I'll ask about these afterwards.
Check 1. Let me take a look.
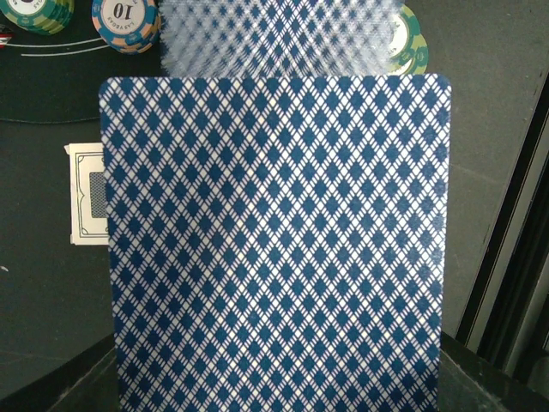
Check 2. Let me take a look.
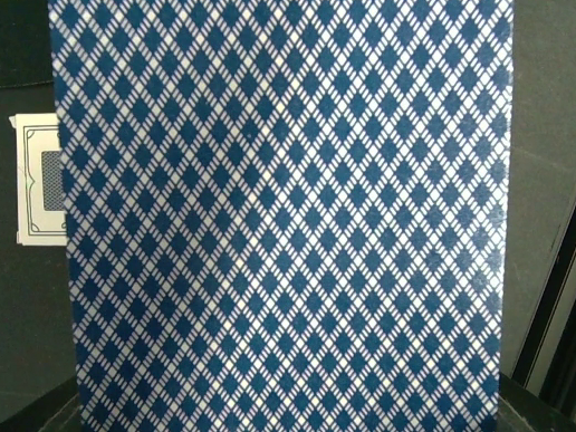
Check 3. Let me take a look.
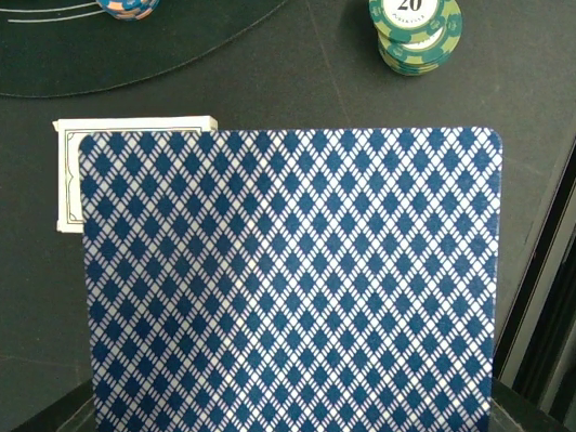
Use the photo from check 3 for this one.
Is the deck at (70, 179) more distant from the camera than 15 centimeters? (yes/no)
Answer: yes
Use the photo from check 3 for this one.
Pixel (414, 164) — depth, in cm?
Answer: approx. 6.1 centimeters
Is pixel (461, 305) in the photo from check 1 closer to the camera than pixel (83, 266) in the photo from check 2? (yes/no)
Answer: no
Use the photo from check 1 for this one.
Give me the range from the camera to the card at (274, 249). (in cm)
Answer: approx. 6.3 centimeters
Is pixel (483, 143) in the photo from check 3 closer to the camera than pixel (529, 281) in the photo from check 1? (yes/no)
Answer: yes
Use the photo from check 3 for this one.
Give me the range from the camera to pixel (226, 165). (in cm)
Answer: approx. 6.3 centimeters
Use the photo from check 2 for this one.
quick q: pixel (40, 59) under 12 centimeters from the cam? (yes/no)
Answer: no
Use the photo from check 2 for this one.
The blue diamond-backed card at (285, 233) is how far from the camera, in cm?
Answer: approx. 6.3 centimeters
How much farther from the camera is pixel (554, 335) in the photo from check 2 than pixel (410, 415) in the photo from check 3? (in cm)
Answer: 16.1 centimeters
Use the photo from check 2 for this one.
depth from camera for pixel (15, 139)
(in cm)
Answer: approx. 23.0 centimeters
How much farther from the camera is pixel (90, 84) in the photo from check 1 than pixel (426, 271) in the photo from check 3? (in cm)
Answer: 16.2 centimeters
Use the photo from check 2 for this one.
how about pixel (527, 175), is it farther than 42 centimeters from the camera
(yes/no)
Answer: no
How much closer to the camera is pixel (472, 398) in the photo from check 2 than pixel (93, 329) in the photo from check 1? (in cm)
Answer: 17.1 centimeters
